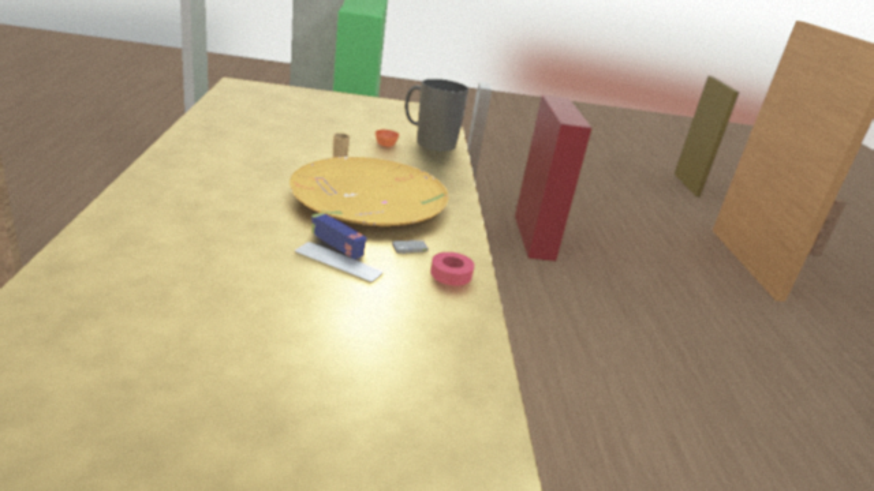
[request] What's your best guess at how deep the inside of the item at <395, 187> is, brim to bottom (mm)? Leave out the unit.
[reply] 18
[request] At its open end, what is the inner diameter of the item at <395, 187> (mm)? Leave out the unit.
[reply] 263
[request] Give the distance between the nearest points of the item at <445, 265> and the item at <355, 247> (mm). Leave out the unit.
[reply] 95
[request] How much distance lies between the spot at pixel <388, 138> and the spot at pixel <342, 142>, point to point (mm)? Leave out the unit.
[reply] 140
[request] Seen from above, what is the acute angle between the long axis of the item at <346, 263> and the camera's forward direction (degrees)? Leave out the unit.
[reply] 68
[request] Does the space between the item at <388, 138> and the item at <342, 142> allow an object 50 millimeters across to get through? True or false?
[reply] True
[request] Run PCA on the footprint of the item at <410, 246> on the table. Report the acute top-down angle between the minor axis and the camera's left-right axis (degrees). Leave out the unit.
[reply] 65
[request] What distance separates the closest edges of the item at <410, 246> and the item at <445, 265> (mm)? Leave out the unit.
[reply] 33
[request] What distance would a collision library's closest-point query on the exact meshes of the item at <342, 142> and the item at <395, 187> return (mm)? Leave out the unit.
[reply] 25
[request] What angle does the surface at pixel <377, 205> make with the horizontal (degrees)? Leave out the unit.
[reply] 0
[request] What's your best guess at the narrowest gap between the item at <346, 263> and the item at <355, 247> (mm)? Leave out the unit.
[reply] 7
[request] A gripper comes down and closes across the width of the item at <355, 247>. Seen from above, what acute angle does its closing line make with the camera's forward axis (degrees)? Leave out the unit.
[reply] 41
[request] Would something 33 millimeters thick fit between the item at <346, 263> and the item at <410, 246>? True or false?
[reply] True
